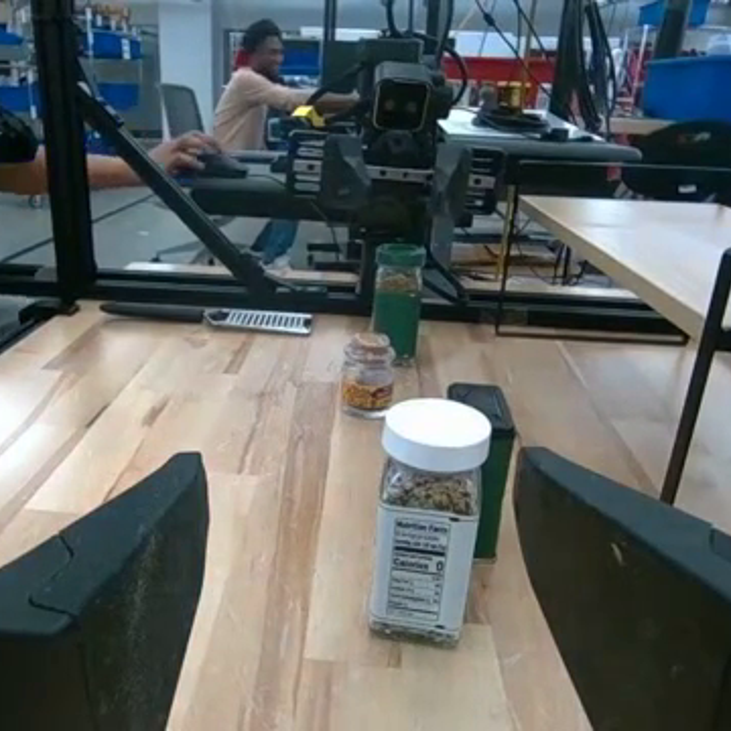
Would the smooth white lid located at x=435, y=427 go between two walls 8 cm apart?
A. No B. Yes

B.

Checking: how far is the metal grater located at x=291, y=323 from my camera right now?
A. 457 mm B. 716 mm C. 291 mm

B.

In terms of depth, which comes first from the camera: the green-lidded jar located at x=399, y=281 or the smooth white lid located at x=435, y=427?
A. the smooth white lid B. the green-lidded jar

A.

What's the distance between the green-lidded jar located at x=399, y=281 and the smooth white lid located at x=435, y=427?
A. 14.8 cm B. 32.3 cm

B.

